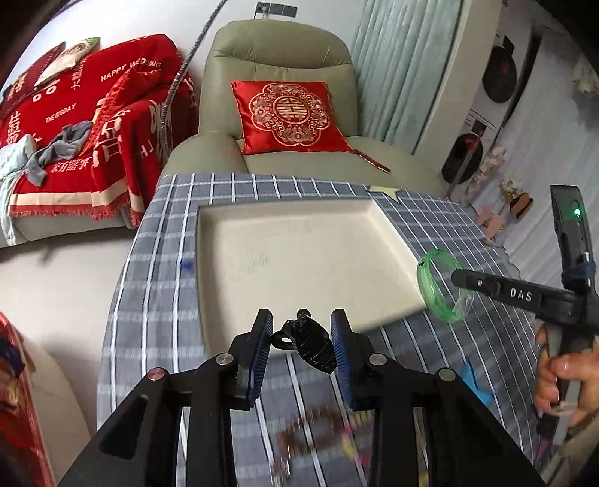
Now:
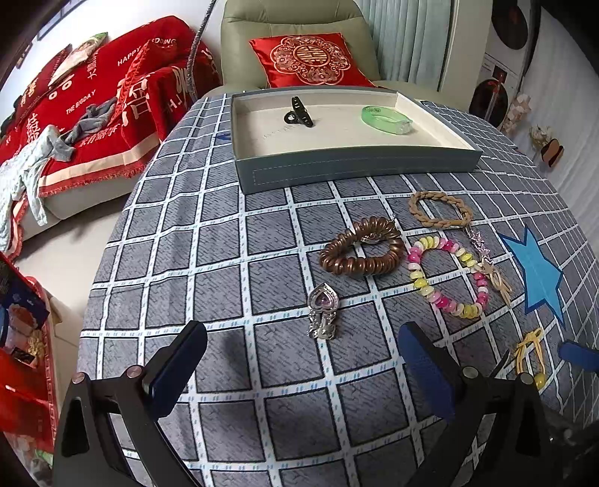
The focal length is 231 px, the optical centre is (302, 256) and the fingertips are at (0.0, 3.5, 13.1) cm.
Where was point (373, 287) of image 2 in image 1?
[314, 456]
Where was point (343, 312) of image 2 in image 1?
[293, 473]
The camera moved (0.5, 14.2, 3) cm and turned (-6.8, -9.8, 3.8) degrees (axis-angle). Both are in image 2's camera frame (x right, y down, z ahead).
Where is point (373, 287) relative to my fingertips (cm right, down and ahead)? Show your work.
Match in image 1: (314, 456)
Lens distortion: too large to triangulate
Estimated depth ~ 14.0 cm
Right of the camera ~ 4.5 cm
Down from the camera ~ 2.0 cm
Offset = (right, down, depth) - fingertips = (4.5, 2.0, 14.0) - (0.0, 3.5, 13.1) = (4.5, -1.5, 0.9) cm
Between the fingers? maybe
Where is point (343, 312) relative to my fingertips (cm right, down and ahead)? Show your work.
Match in image 1: (293, 473)
Lens distortion: too large to triangulate
Estimated depth ~ 13.1 cm
Right of the camera = (x - centre x) * depth / focal length = (343 - 302) * 13.1 / 231 = 2.3 cm
Down from the camera = (y - centre y) * depth / focal length = (312 - 256) * 13.1 / 231 = 3.2 cm
Offset = (right, down, depth) - fingertips = (2.3, 3.2, 13.1) - (0.0, 3.5, 13.1) = (2.3, -0.3, 0.0) cm
Between the fingers? maybe
